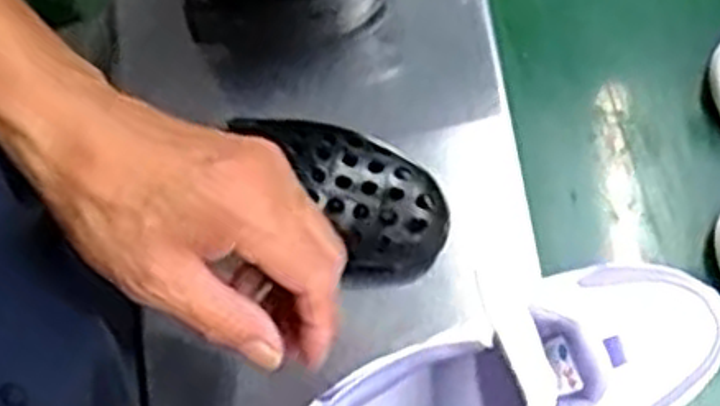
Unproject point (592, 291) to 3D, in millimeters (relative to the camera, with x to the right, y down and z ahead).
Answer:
(128, 49, 572)

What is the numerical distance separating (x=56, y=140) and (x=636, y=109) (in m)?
0.41

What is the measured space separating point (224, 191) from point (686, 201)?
1.175ft

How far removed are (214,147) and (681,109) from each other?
372 mm

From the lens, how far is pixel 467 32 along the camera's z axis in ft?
2.23

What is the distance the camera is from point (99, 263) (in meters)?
0.41

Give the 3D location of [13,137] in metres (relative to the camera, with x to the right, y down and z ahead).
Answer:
(-0.131, -0.025, 0.416)

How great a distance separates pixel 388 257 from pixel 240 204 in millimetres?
222

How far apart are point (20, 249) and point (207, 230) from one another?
8.0cm

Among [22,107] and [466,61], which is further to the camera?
[466,61]

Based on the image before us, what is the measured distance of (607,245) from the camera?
2.144ft

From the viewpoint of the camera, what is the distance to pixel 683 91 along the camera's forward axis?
0.68m

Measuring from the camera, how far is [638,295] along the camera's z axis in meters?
0.56

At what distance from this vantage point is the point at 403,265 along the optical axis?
24.68 inches

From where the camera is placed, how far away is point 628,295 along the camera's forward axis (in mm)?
567

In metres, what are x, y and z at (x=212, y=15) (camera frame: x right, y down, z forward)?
(-0.086, -0.110, 0.630)

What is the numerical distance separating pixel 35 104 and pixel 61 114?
0.40 inches

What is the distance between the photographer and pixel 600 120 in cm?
69.0

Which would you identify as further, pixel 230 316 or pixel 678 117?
pixel 678 117

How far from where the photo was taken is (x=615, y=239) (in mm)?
655

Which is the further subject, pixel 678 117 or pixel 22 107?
pixel 678 117
